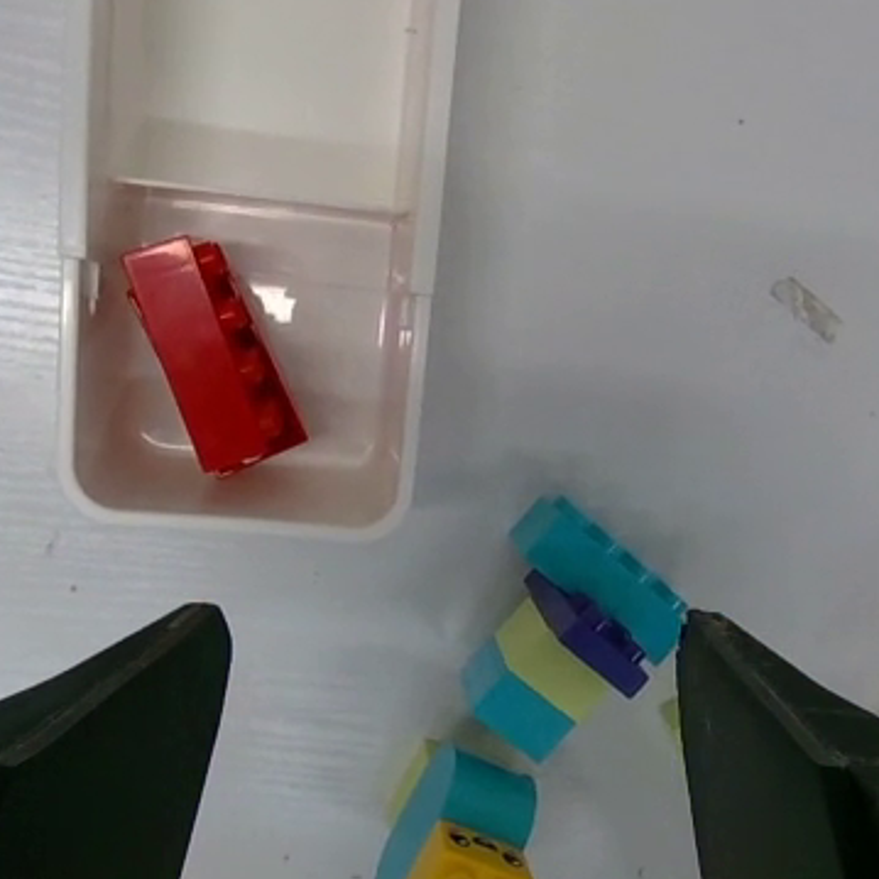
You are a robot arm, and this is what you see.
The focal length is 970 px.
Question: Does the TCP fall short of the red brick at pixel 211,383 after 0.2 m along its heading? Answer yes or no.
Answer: No

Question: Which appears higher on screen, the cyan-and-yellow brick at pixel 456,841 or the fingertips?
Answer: The fingertips

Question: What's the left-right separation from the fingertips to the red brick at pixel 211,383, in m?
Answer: Left by 0.069 m

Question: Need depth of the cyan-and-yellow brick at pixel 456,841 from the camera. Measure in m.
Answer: 0.300 m

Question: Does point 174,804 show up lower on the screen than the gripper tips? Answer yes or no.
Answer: Yes

